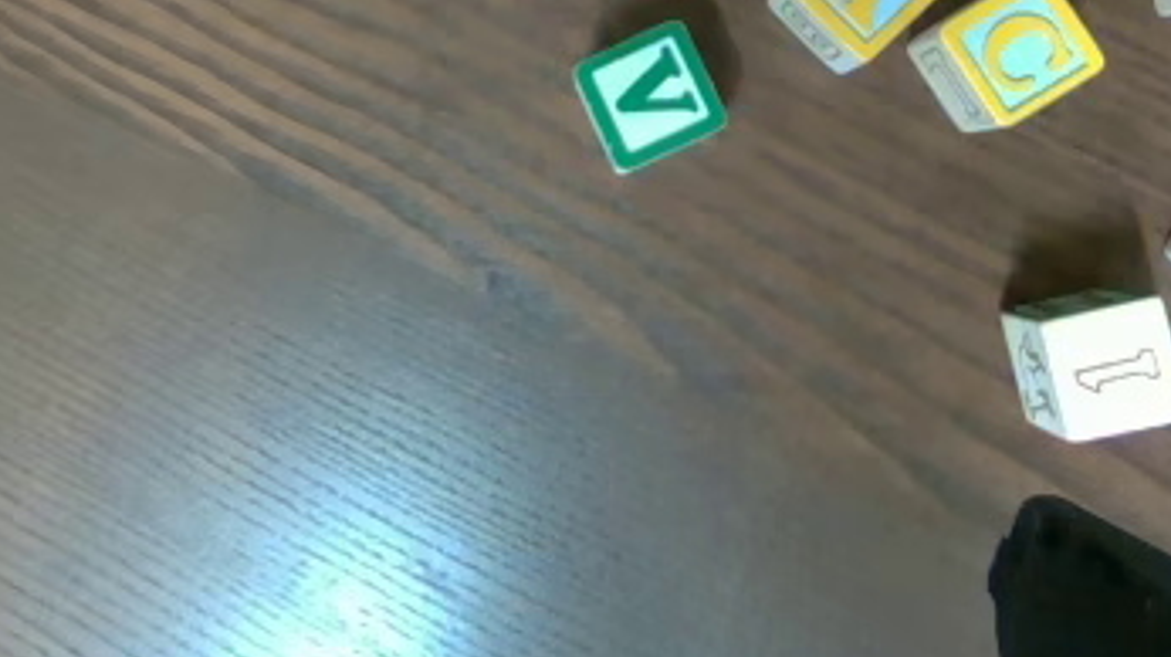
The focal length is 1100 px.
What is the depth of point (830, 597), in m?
0.300
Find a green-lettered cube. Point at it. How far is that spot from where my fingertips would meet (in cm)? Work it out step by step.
Where the fingertips would meet: pixel (442, 564), depth ≈ 9.5 cm
Green-lettered cube: pixel (644, 86), depth ≈ 28.0 cm
Forward = object depth − fingertip depth = 28.0 − 9.5 = 18.5 cm
Right of the fingertips ≈ 4.9 cm
Down from the fingertips ≈ -5.6 cm
Total distance = √(forward² + right² + down²) = √(18.5² + 4.9² + (-5.6)²) = 19.9 cm
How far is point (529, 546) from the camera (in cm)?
31.0
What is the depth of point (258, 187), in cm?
32.3
